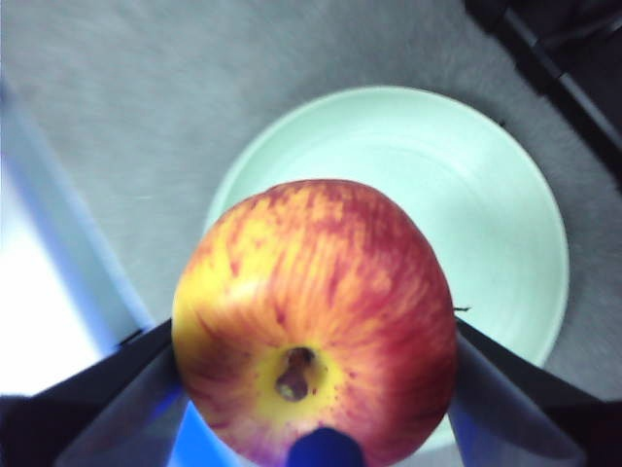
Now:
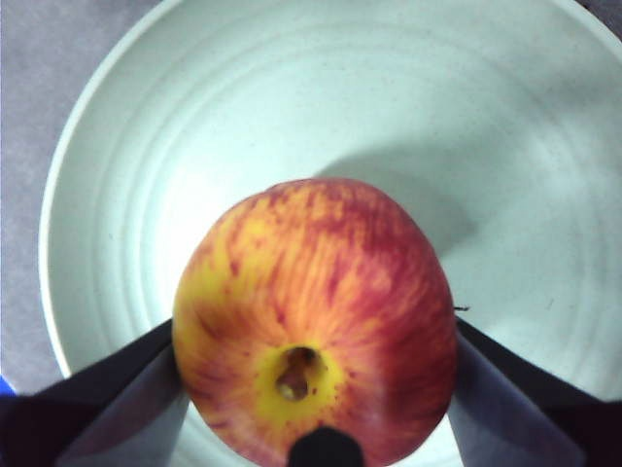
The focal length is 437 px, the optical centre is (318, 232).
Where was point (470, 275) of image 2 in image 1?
[441, 263]
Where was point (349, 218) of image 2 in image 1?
moved
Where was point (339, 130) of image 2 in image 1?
[370, 182]
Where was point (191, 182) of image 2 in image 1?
hidden
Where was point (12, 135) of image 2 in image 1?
[185, 179]
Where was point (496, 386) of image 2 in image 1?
on the gripper
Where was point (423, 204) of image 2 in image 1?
[415, 223]
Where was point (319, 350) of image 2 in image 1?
moved
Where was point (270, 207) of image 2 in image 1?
moved
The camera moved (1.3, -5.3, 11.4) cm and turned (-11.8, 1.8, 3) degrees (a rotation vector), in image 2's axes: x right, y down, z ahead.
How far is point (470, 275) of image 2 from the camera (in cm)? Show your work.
In image 1: (441, 263)
Lens distortion: small
Without the rotation = (441, 263) rotated by (11.8, -1.8, -3) degrees = (426, 167)
Shift in y = 167 - 275 = -108 px
Pixels from centre = 167 - 232 = -65 px
Depth = (focal length · move down - pixels from centre · move ahead) / shift = (437 · (-5.3) - (-65) · 11.4) / (-108) = (-2316.1 - (-741)) / (-108) = -1575.1 / (-108) = 14.6 cm
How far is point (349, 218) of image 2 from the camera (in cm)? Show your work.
In image 1: it moved, so can't triangulate
Depth by eye ≈ 8.9 cm
